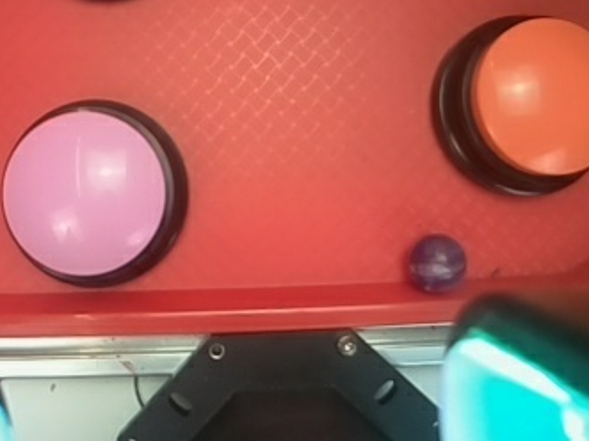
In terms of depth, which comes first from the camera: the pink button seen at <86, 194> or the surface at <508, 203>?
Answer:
the pink button seen at <86, 194>
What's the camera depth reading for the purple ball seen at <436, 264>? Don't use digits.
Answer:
twenty-six centimetres
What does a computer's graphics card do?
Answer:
A graphics card produces the images that a computer shows on its screen.
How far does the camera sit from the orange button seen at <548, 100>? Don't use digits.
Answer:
twenty-five centimetres
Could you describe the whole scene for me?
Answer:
A red, textured tray-like surface holds large round buttons with black bases and a small dark purple ball near its edge. Below it are a pale metallic strip and a black bracket with screws. Something blurry and bright turquoise pokes into the lower right corner.
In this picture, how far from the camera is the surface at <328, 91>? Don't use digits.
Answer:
twenty-eight centimetres
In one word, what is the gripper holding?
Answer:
Nothing
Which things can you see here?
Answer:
I can see a pink button, an orange button, a small purple ball, a red tray, a black gripper part and something glowing turquoise.
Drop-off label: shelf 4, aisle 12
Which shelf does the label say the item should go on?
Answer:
The label says it should go on shelf 4.
